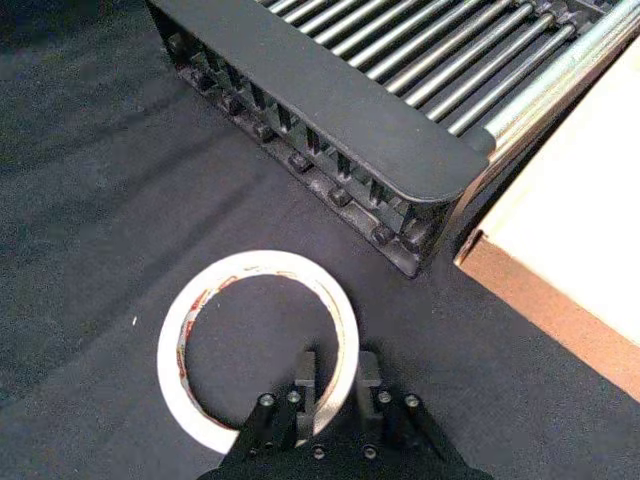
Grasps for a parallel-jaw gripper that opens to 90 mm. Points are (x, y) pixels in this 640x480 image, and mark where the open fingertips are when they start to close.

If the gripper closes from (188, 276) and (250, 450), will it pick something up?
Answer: Yes

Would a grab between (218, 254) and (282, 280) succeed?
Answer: No

